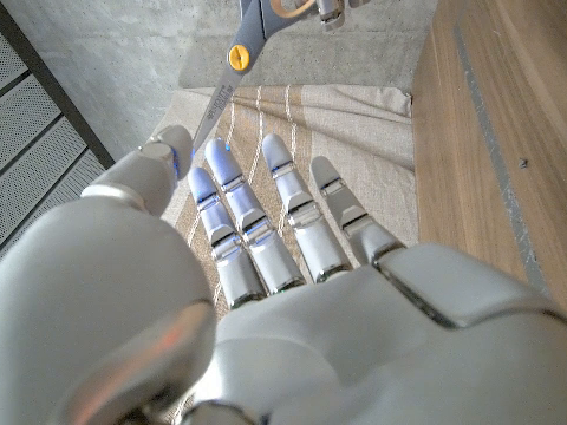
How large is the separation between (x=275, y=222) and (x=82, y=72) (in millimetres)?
1157

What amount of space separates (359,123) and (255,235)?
31.62 inches

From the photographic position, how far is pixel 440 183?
53.0 cm

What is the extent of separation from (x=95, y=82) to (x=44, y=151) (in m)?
0.39

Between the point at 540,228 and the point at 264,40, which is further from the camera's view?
the point at 540,228

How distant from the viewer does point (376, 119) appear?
2.793 ft

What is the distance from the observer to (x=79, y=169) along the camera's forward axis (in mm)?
1318

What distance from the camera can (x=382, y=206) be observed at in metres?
0.66

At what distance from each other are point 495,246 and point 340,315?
35.5cm

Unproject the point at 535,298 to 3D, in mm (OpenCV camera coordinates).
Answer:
(51, 16, 58)

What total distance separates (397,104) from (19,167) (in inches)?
60.20

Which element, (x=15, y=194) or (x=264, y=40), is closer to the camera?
(x=264, y=40)

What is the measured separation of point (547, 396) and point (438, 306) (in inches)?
0.79

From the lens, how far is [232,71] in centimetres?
22.6

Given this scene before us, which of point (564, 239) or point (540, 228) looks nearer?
point (564, 239)

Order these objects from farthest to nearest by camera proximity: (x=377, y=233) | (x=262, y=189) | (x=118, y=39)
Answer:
(x=118, y=39) > (x=262, y=189) > (x=377, y=233)

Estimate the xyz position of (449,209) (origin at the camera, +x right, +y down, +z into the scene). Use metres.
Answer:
(0.277, -0.004, 0.474)

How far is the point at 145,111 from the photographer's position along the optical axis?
1.19 meters

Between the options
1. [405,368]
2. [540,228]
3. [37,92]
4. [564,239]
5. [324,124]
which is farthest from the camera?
[37,92]

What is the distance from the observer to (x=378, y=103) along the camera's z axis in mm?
883

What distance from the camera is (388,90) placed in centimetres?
90.2

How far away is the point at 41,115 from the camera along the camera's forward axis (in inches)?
44.06

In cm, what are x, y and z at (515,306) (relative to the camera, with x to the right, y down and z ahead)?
(4.6, 1.8, 5.8)
